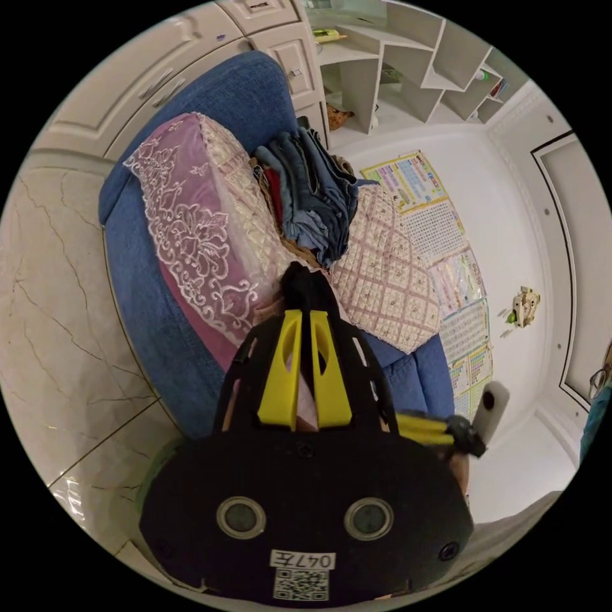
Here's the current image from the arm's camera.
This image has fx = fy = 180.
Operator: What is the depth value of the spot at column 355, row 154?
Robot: 1685 millimetres
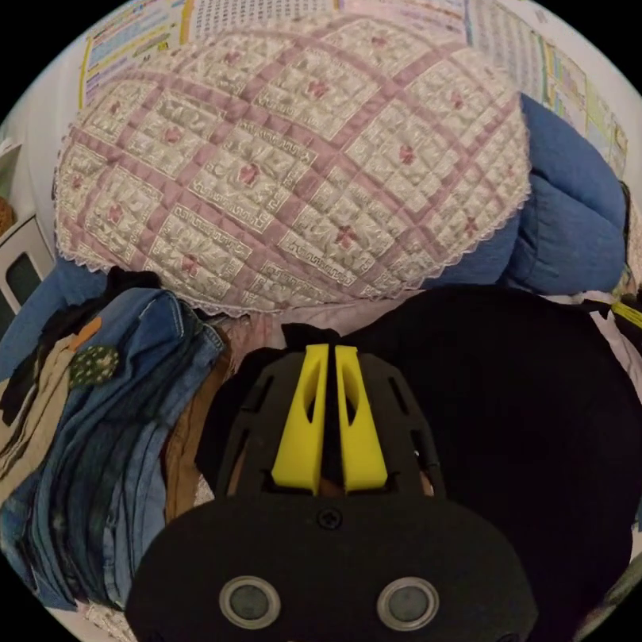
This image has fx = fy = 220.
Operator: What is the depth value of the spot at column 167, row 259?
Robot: 411 millimetres
